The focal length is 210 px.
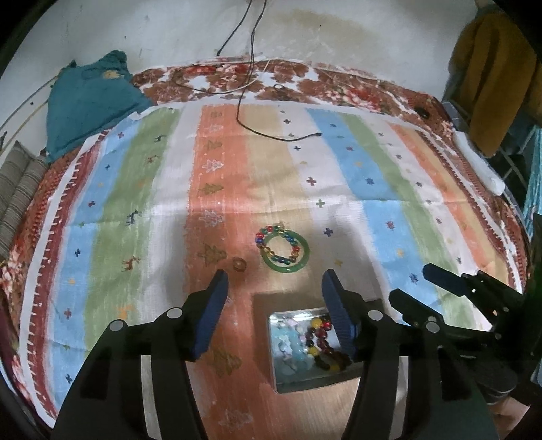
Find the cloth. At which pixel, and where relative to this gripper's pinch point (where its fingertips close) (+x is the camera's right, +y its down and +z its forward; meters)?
[356,176], offset (0.179, -0.138, 0.295)

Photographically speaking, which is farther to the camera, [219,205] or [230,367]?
[219,205]

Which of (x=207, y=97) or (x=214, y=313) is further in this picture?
(x=207, y=97)

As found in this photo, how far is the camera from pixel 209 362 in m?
0.199

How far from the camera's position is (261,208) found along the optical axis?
0.350 meters

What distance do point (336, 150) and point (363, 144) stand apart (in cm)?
11.5

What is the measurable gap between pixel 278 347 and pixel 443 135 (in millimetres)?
1154

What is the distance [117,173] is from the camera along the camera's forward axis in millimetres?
354

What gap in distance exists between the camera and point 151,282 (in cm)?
24.8

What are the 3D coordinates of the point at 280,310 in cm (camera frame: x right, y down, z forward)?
(0.8, 11.6, 26.1)

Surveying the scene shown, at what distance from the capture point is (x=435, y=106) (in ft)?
2.431

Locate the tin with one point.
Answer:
[301, 382]

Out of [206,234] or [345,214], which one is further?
[345,214]

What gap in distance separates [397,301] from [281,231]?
21.9 cm

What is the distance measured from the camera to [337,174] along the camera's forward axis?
42.2 cm

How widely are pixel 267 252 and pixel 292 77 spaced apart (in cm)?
73.4

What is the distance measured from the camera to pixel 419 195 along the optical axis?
1.435 feet

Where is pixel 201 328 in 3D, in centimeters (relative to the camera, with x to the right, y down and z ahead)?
(-3.0, 4.3, 7.5)

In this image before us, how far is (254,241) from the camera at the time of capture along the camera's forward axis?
1.031 ft
